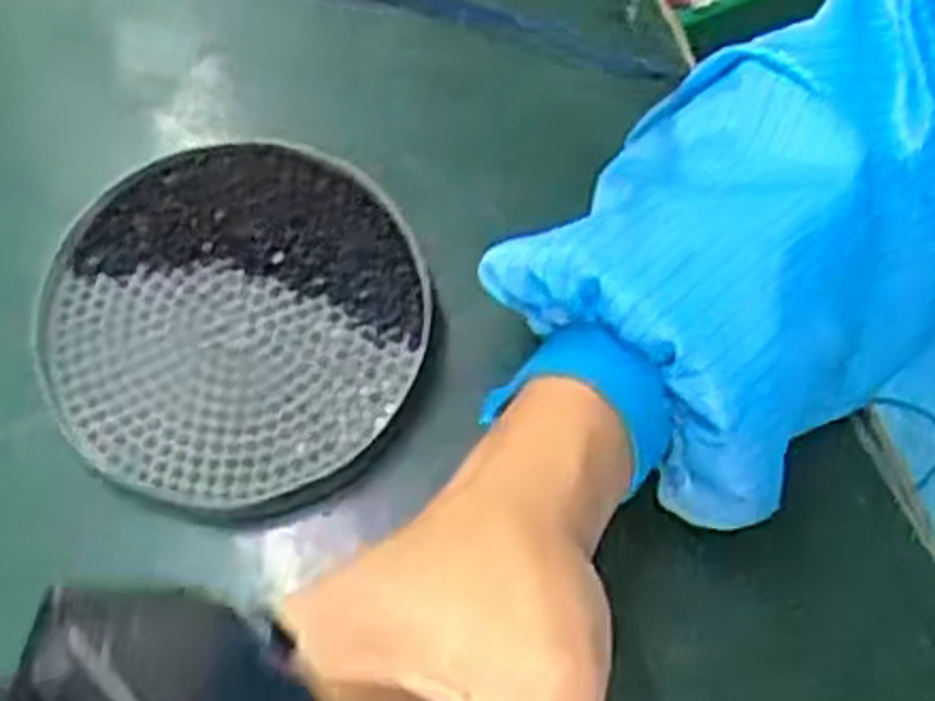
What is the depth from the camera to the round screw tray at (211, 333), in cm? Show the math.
Edge pixels: (33, 330), (436, 330)
Physical span across the line of sight ≈ 12.1 cm
Span in the image = 436 - 33 = 403 px
Focal length ≈ 1260 px
Distance = focal length · physical span / span in the image = 1260 · 12.1 / 403 = 37.8 cm
